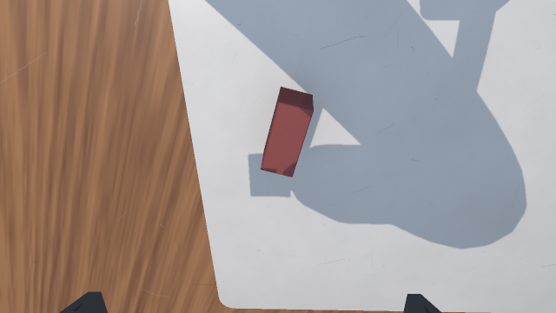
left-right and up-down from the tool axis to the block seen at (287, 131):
Right 1.2cm, up 1.3cm
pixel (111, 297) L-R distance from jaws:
Left 14.7cm
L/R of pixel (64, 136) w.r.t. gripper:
Left
